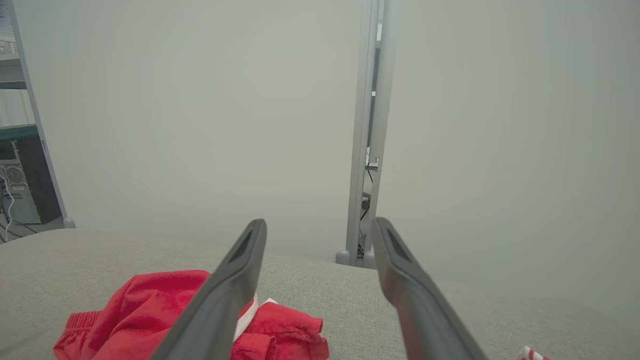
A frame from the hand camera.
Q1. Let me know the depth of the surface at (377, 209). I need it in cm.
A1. Roughly 66.4 cm from the viewpoint.

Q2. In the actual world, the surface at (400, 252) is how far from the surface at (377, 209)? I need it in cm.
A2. Approximately 59.6 cm.

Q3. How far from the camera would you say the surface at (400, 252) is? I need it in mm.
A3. About 82 mm from the camera.

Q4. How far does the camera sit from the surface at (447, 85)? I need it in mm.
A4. 570 mm.

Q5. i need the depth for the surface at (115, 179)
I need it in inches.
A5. Approximately 30.6 in.

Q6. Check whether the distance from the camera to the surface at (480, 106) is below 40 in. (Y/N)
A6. Y

